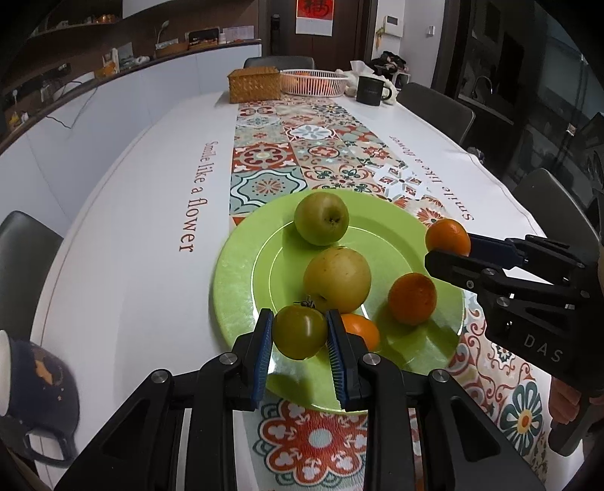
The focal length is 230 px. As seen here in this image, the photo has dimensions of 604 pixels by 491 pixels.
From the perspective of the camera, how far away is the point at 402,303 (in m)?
0.154

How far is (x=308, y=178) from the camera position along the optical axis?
302 mm

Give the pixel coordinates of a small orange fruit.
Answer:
(361, 330)

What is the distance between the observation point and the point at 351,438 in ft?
0.398

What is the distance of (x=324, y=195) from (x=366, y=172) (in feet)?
0.531

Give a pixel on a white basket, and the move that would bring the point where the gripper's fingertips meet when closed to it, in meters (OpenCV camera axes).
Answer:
(313, 81), offset (0.046, -0.584, 0.447)

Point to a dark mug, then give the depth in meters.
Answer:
[372, 89], 0.574 meters

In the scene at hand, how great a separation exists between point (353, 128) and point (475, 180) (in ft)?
0.943

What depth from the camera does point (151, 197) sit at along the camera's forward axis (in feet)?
0.902

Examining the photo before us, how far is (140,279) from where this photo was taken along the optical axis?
19.4cm

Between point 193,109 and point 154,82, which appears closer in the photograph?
point 193,109

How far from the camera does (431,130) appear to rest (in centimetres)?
52.7

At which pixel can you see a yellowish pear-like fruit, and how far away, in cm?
[336, 279], 14.8 cm

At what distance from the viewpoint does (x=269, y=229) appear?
215mm

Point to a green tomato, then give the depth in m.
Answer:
[300,332], 0.101 m

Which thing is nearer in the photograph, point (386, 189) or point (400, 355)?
point (400, 355)

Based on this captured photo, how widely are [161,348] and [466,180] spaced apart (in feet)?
1.737

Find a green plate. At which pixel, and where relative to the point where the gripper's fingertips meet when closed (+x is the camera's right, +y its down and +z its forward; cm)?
(233, 287), offset (-5.1, -1.1, 4.4)

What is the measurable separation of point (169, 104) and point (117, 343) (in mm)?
1834

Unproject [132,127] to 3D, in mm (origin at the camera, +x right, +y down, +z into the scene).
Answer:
(-1064, -820, 1019)

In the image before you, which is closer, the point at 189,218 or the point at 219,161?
the point at 189,218

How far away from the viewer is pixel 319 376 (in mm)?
139

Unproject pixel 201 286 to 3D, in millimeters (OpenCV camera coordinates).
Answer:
(-88, 27, 193)
